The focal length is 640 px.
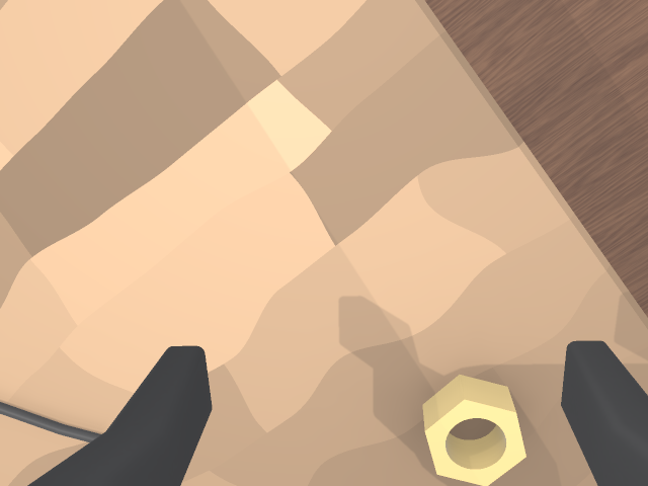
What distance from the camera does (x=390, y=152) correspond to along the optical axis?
0.166 m

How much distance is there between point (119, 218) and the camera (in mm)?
179

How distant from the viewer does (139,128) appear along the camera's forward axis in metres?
0.171

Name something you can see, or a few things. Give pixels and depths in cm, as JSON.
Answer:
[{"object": "nut", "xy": [479, 452], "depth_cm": 18.5}]

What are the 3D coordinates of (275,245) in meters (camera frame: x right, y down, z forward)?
(-0.013, 0.001, 0.177)

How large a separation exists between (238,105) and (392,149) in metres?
0.041

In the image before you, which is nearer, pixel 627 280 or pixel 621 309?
pixel 621 309

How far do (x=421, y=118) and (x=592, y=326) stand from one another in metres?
0.076

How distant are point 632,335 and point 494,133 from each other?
71 millimetres

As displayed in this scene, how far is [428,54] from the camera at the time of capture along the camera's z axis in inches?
6.19

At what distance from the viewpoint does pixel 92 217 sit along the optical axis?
180mm

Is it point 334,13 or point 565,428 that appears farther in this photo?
point 565,428

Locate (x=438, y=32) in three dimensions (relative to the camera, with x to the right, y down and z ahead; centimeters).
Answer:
(2.8, -5.2, 15.6)

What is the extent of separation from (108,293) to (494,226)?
0.110 meters

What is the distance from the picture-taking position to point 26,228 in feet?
0.600

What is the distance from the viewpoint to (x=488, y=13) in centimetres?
71.5

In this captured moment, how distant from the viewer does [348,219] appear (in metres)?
0.173
